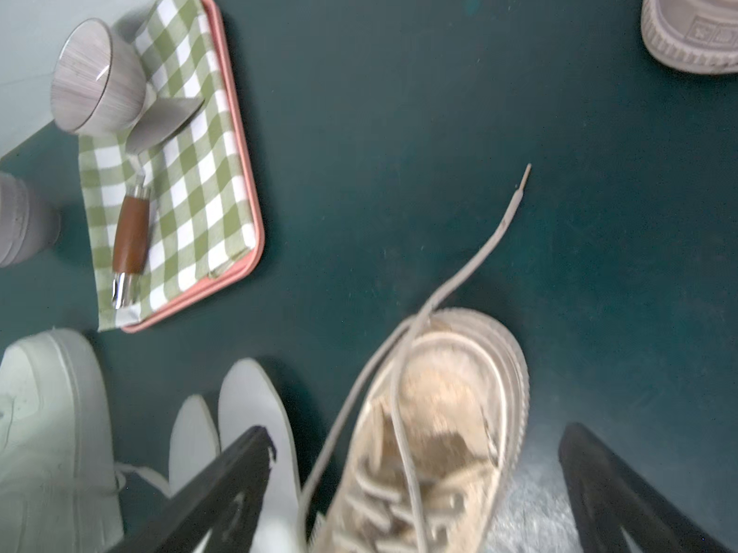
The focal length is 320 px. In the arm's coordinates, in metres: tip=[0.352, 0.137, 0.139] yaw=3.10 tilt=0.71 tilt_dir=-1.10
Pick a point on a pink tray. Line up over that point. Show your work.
Pink tray: at (209, 284)
Spot straight below the gripper: (461, 394)
Error right in the image ≈ -0.256 m
Error up in the image ≈ 0.062 m
Image right, in the arm's axes = (cos(yaw), sin(yaw)) = (cos(3.10), sin(3.10)) = (-0.999, 0.042)
Image up, in the arm's axes = (-sin(yaw), cos(yaw)) = (-0.042, -0.999)
Move = error right × image right + error up × image up = -0.256 × (-0.999, 0.042) + 0.062 × (-0.042, -0.999) = (0.253, -0.073) m
Target = tip + move = (0.352, 0.137) + (0.253, -0.073) = (0.605, 0.064) m
Length of the move = √(0.253² + (-0.073)²) = 0.263 m
Lined up before moving (within 0.02 m)? 0.263 ≥ 0.02, so no
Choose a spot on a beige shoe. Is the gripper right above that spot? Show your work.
Beige shoe: at (705, 31)
Spot straight below the gripper: (461, 394)
Error right in the image ≈ 0.119 m
Error up in the image ≈ 0.168 m
Image right, in the arm's axes = (cos(yaw), sin(yaw)) = (cos(3.10), sin(3.10)) = (-0.999, 0.042)
Image up, in the arm's axes = (-sin(yaw), cos(yaw)) = (-0.042, -0.999)
Move = error right × image right + error up × image up = 0.119 × (-0.999, 0.042) + 0.168 × (-0.042, -0.999) = (-0.126, -0.163) m
Target = tip + move = (0.352, 0.137) + (-0.126, -0.163) = (0.226, -0.026) m
Length of the move = √((-0.126)² + (-0.163)²) = 0.206 m
Lined up (within 0.02 m)? 0.206 ≥ 0.02, so no
